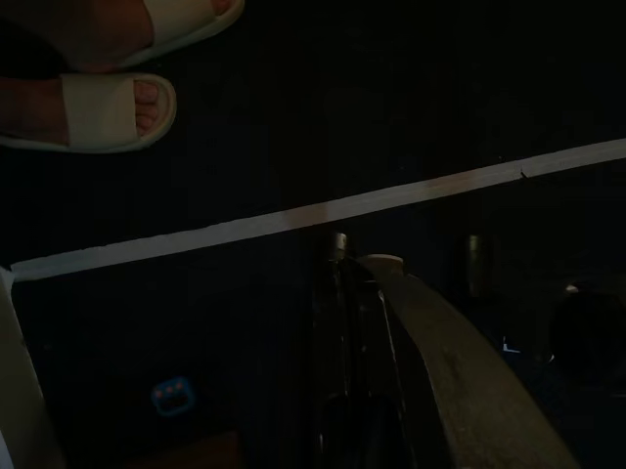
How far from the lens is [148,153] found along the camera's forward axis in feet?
1.90

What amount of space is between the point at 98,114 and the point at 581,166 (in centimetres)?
76.6

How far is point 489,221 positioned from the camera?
0.66 metres

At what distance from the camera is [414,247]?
0.65 m

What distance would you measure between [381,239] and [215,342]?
1.021ft

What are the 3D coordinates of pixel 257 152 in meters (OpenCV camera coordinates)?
(-0.088, -0.121, 0.596)

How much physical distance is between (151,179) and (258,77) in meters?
0.22

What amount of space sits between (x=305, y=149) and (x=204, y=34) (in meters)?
0.21

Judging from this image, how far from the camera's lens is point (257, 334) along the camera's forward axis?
64.0cm

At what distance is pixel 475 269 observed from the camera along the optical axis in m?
0.66

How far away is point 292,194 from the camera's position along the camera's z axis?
61.1cm

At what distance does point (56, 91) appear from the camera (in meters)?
0.52

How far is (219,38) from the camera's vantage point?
0.57 metres

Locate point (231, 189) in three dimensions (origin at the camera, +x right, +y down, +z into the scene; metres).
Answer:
(-0.127, -0.067, 0.599)

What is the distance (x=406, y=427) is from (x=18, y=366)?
711mm

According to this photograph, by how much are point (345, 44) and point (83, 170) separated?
0.43 m

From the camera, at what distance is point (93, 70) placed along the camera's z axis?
0.55 metres

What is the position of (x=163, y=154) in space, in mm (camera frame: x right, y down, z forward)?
(-223, -115, 581)
